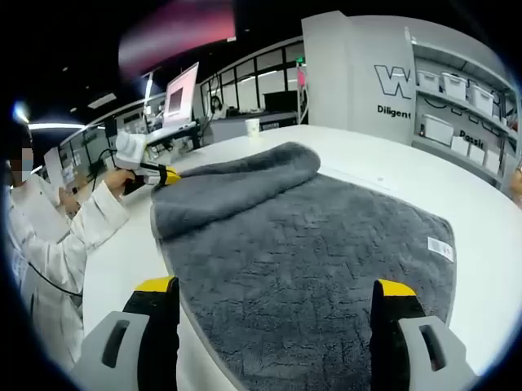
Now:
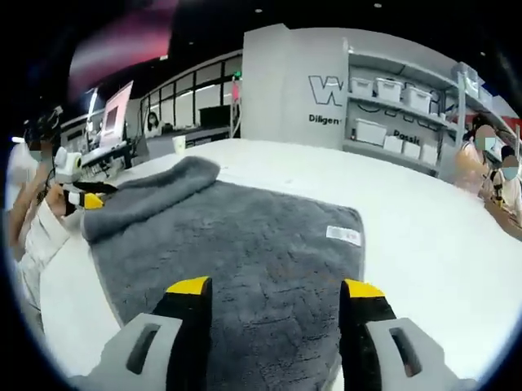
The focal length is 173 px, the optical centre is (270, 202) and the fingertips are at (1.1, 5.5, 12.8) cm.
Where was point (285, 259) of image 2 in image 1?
[397, 271]
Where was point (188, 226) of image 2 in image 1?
[288, 223]
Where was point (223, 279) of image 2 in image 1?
[338, 292]
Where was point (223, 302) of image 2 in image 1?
[340, 319]
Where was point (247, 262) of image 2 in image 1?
[362, 272]
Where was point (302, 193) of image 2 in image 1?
[397, 195]
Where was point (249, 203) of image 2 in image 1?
[348, 200]
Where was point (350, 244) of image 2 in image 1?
[446, 260]
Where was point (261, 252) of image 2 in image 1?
[373, 262]
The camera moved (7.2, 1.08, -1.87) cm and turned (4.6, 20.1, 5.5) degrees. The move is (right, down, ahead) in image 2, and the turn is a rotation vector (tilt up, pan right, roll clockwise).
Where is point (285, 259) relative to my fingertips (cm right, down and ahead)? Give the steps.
Same point in image 1: (397, 271)
Lens distortion: too large to triangulate
Depth by eye: about 19.4 cm
Right of the camera: about 1.8 cm
Down from the camera: about 6.6 cm
Offset = (right, down, depth) - fingertips = (1.8, 6.6, 19.4) - (1.1, 5.5, 12.8) = (0.7, 1.1, 6.6) cm
Would the fingertips close on that exact spot? no
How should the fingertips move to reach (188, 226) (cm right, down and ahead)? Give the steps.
Same point in image 1: (288, 223)
Lens distortion: too large to triangulate
Depth by eye: about 24.3 cm
Right of the camera: about -12.6 cm
Down from the camera: about 3.7 cm
Offset = (right, down, depth) - fingertips = (-12.6, 3.7, 24.3) - (1.1, 5.5, 12.8) = (-13.7, -1.8, 11.5) cm
Would the fingertips close on that exact spot? no
